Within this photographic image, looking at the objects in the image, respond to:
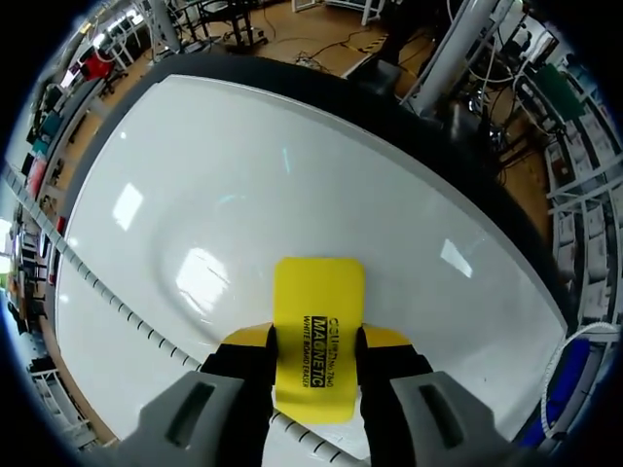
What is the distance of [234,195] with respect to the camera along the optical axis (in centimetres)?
14.3

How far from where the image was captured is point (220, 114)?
158 millimetres

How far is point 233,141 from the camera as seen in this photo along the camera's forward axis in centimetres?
15.1

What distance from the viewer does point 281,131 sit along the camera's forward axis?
154mm

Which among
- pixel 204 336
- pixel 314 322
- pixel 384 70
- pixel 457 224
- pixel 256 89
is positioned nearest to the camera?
pixel 314 322

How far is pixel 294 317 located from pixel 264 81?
0.738 feet

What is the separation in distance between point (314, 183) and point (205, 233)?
89 millimetres

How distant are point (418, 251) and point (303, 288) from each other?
90 mm

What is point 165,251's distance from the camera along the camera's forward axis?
0.133 metres

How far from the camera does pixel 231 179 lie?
0.475ft

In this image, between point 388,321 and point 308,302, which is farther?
point 388,321

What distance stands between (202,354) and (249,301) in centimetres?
6.2

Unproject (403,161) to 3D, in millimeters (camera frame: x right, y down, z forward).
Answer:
(72, -63, 151)

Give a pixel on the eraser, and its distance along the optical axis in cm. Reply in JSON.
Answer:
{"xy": [318, 336], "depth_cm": 10.1}

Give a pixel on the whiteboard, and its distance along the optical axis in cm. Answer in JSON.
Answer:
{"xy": [195, 195], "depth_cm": 14.2}

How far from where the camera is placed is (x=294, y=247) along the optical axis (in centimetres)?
13.7

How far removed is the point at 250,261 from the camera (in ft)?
0.441

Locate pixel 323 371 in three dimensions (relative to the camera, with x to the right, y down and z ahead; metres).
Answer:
(0.004, 0.074, 0.097)

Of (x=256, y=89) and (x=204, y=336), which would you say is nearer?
(x=204, y=336)
